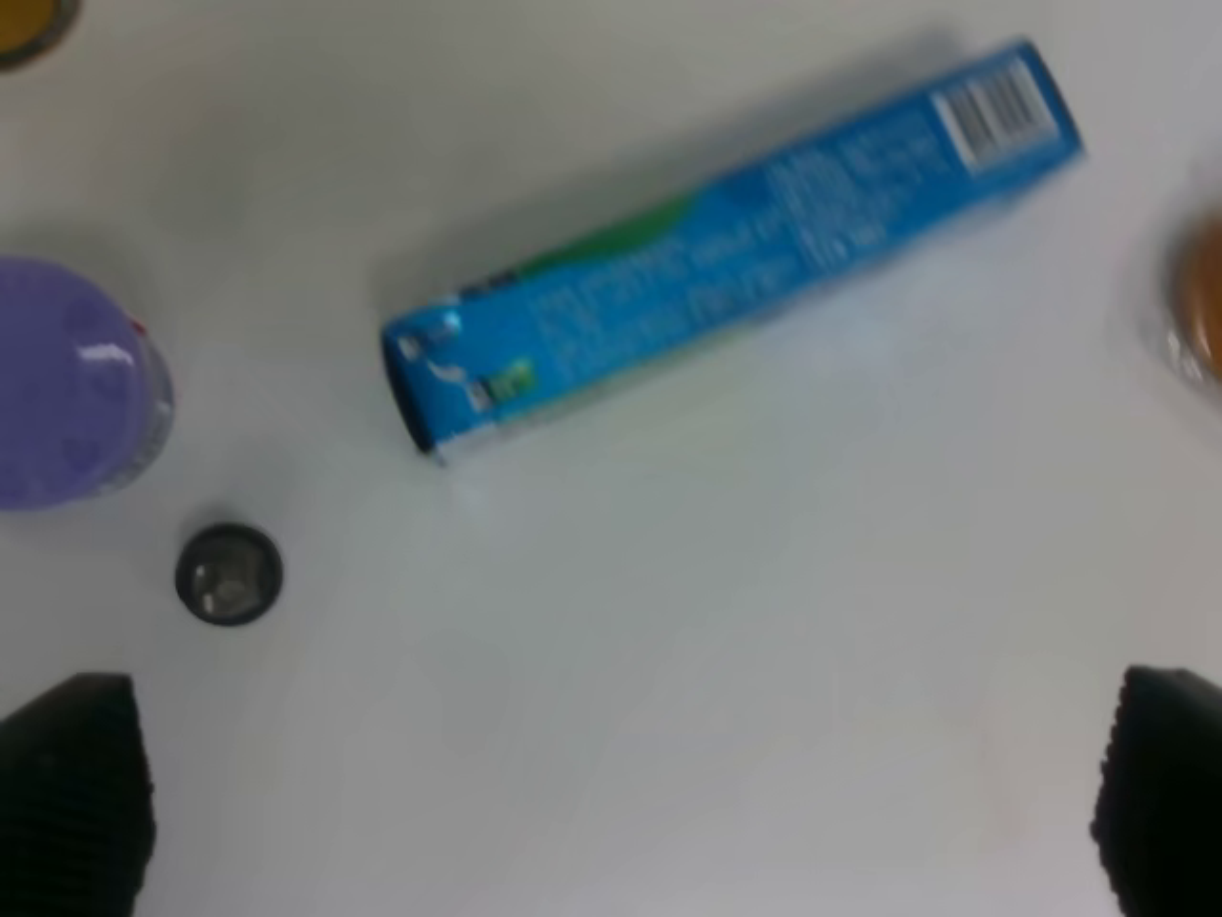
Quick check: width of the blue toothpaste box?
4.4 cm

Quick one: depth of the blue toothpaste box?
36.7 cm

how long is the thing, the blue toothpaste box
23.2 cm

